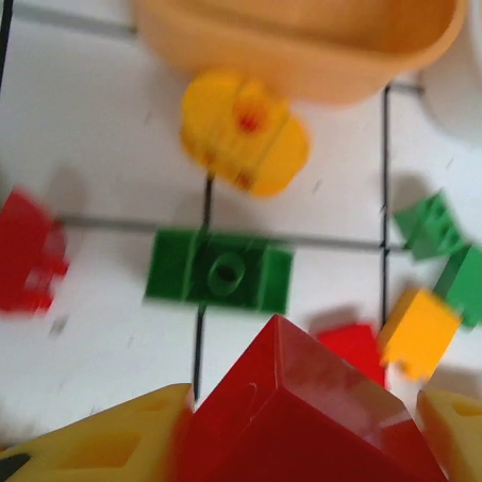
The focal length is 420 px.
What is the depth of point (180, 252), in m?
0.172
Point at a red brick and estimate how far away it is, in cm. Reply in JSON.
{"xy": [292, 458], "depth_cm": 6.7}
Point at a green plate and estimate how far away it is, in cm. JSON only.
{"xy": [220, 271], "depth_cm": 17.3}
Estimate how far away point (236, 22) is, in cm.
22.7
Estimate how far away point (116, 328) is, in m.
0.195
